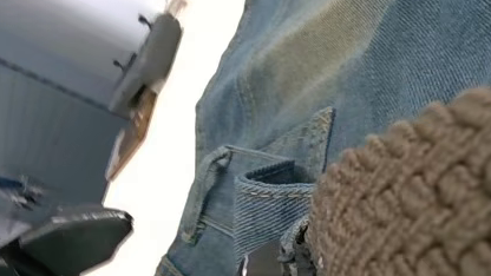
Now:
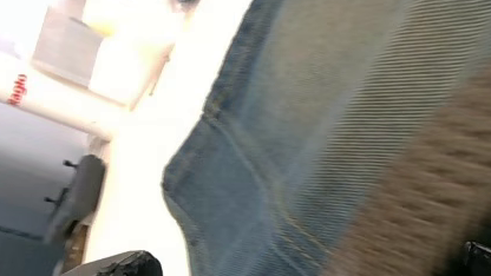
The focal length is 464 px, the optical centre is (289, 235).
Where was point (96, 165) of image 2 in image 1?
[172, 27]
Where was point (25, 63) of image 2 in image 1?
out of view
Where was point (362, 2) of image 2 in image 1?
out of view
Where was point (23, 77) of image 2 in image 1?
out of view
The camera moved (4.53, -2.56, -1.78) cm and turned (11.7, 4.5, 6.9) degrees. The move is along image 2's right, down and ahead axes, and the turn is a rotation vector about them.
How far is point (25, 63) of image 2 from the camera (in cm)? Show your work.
Match in image 1: out of view, so can't triangulate
Depth ≈ 65.5 cm
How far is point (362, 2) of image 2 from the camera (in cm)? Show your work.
Match in image 1: out of view, so can't triangulate
Depth ≈ 19.4 cm
